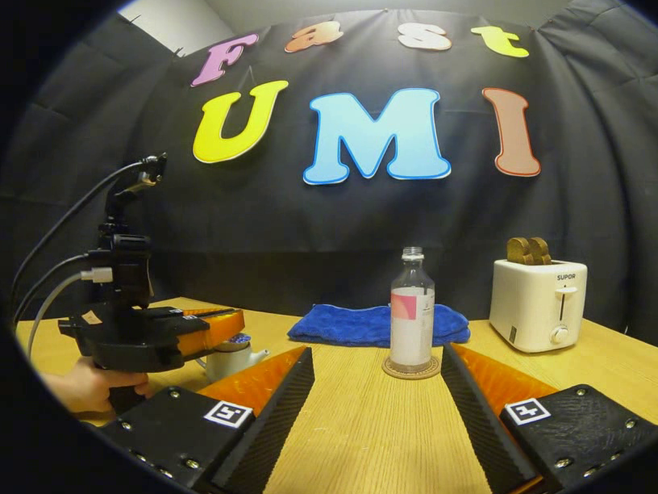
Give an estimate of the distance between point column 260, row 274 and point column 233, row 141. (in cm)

~43.2 cm.

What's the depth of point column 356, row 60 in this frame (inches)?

~24.0 in.

